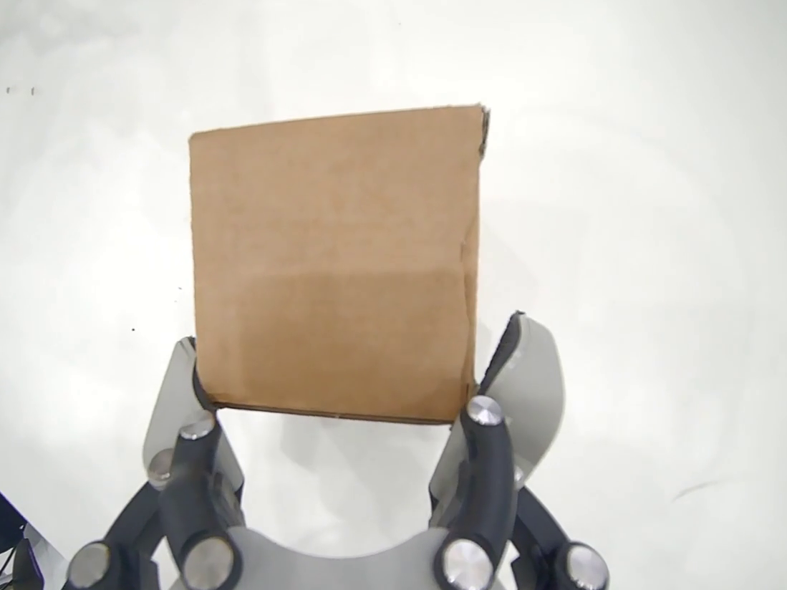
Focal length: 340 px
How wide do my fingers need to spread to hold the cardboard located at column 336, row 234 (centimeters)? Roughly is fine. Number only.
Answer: 8
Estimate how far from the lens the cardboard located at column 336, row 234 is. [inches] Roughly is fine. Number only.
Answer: 3
